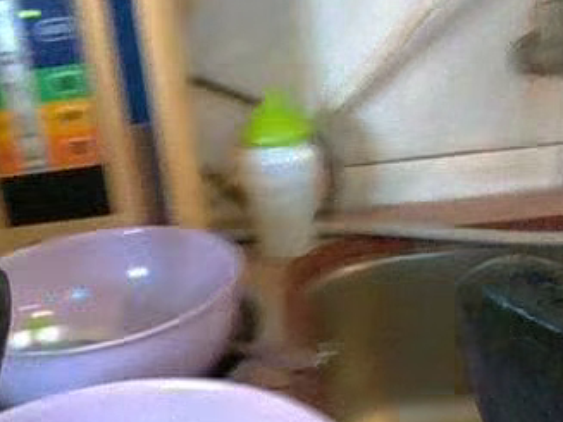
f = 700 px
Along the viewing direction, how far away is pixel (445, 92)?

Around 57.1 centimetres.

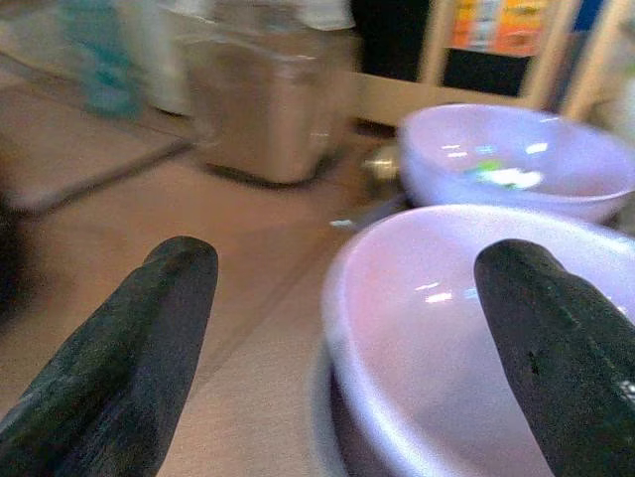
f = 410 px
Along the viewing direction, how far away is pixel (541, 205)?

Around 20.0 centimetres.

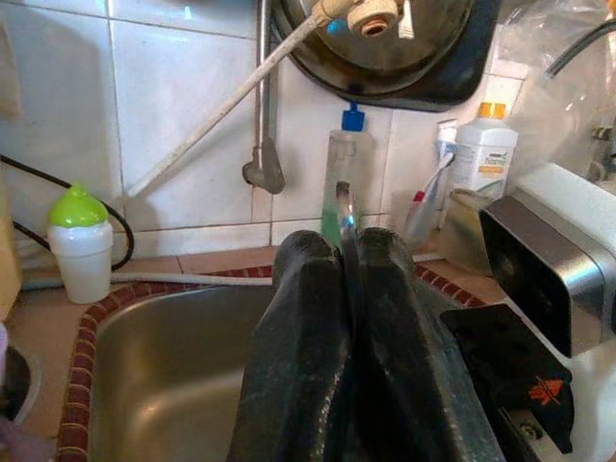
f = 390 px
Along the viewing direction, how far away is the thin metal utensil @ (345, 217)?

Around 9.1 centimetres.

